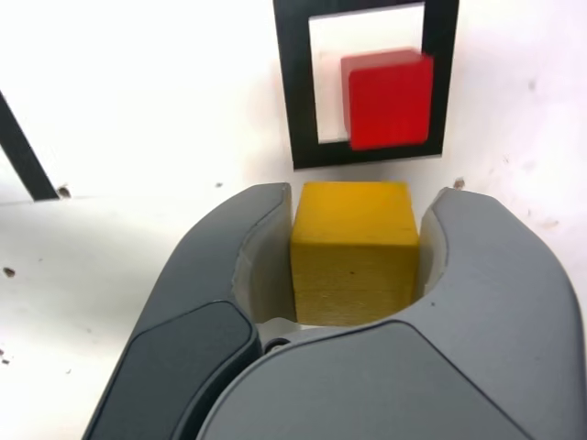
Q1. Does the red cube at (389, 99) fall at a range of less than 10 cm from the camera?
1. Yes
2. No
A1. 2

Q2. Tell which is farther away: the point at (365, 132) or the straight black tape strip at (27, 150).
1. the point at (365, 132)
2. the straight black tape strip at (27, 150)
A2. 2

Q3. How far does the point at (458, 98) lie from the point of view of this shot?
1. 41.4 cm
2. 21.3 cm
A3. 2

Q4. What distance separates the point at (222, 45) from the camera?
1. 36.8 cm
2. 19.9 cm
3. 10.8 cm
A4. 2

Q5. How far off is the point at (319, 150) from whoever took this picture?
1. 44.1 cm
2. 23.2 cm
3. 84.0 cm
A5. 2

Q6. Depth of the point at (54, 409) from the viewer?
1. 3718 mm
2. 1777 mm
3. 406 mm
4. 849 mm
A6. 3

